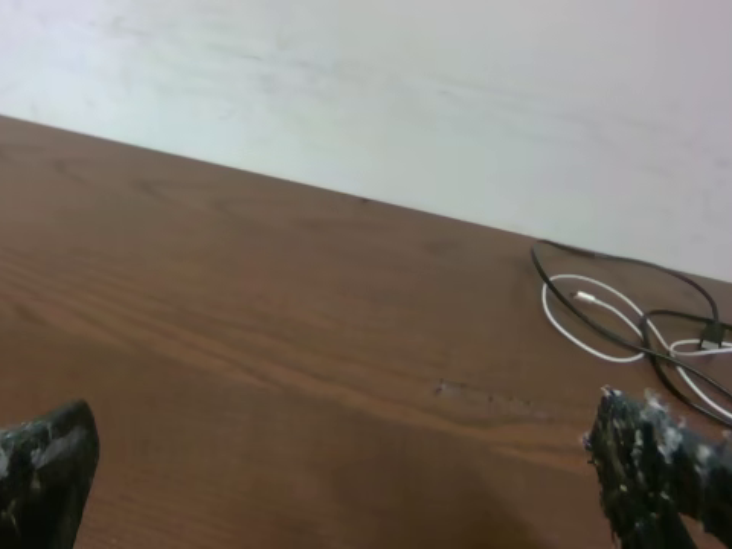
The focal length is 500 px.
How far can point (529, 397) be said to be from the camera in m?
0.37

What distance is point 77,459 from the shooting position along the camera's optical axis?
0.08m

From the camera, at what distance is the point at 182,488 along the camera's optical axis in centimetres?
25.8

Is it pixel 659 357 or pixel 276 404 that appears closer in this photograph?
pixel 276 404

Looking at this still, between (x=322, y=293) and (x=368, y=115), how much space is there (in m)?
0.25

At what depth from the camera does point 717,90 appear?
516 millimetres

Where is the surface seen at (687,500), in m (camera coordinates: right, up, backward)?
(0.046, -0.033, -0.074)

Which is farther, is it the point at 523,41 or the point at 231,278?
the point at 523,41

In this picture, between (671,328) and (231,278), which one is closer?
(231,278)

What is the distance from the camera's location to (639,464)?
0.08 m

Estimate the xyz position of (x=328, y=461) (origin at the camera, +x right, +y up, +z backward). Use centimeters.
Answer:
(-2.2, -11.0, -29.1)

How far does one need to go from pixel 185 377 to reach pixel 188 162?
1.269ft

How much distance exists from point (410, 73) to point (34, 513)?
54.9 centimetres

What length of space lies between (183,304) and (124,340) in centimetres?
5.7

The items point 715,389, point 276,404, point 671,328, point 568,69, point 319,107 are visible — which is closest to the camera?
point 276,404

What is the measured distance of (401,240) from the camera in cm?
54.8

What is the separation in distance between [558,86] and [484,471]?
0.41 metres

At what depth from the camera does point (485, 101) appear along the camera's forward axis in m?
0.55

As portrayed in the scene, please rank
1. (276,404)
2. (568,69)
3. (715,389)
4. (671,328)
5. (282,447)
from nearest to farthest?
(282,447), (276,404), (715,389), (671,328), (568,69)

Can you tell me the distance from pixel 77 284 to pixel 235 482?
22.4cm

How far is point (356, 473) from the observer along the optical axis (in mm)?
288

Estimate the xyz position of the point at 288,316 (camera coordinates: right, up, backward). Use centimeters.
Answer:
(-6.3, -3.4, -39.8)

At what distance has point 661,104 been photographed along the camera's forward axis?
529mm
